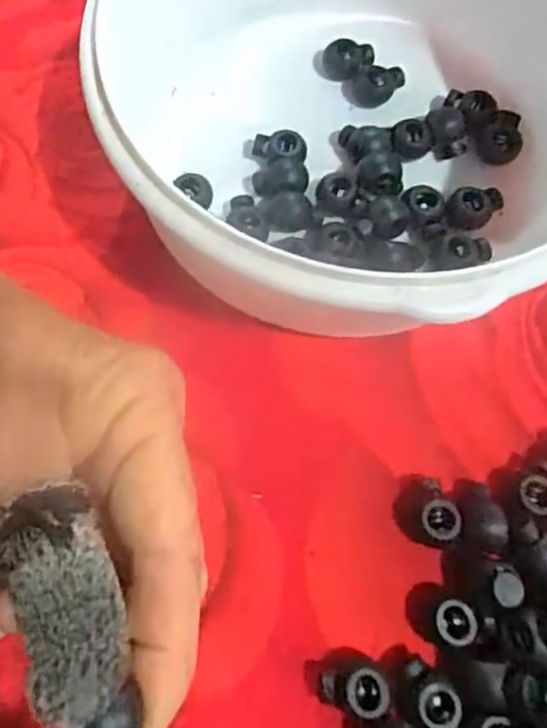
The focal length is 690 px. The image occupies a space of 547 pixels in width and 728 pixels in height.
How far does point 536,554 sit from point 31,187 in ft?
0.67

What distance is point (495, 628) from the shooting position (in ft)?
0.73

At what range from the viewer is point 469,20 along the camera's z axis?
25.8cm

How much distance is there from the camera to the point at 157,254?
24.8 cm

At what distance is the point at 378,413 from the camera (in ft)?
0.80

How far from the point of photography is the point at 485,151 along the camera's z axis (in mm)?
263

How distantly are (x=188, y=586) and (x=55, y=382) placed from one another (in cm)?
5.6

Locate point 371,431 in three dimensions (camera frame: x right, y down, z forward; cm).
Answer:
(3.1, 1.9, 24.3)

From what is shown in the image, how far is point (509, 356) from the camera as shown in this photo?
0.828ft

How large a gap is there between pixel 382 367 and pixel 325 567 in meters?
0.07

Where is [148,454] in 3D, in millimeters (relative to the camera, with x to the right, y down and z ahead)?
(-31, 20, 171)

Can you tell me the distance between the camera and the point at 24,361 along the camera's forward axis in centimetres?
16.7

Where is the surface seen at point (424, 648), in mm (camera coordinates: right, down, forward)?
(41, 78, 226)

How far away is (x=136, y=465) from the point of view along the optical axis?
170 mm

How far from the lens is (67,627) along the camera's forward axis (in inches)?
6.08
